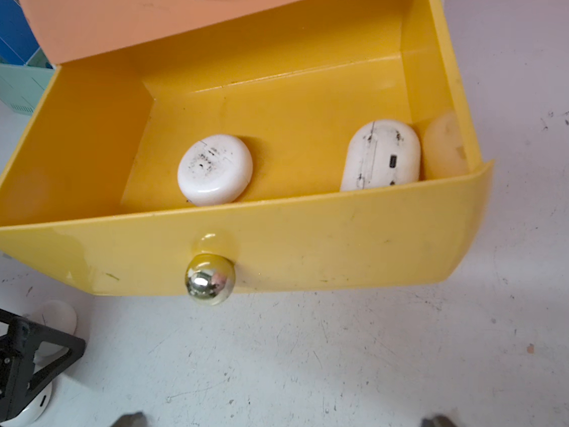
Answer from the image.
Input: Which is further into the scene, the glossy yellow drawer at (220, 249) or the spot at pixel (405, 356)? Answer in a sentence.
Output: My answer is the spot at pixel (405, 356).
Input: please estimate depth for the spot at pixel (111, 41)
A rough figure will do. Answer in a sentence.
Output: It's about 8 inches away.
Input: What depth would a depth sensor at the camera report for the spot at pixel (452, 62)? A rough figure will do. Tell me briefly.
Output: 5 inches.
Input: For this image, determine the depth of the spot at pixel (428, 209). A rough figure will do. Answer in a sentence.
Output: I'd estimate 5 inches.
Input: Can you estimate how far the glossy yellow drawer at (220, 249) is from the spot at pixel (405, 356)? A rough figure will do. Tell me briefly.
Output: Best guess: 7 inches.
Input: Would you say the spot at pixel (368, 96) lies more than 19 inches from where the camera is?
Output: no
